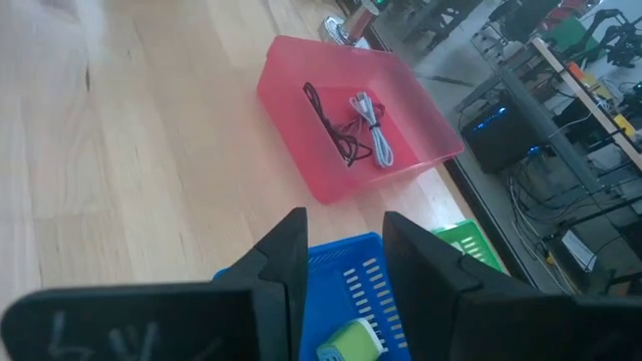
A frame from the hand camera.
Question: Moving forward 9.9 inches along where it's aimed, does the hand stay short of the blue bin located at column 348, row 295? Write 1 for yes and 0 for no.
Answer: 0

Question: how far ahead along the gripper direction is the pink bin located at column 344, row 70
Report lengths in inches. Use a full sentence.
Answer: The approach-axis offset between the TCP and the pink bin located at column 344, row 70 is 16 inches.

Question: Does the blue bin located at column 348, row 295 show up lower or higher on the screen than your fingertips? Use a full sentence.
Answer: In the picture, the blue bin located at column 348, row 295 appears lower than the fingertips.

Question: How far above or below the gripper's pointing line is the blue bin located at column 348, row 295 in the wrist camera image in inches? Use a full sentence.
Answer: Relative to where the jaws point in the wrist view, the blue bin located at column 348, row 295 is 6 inches down.

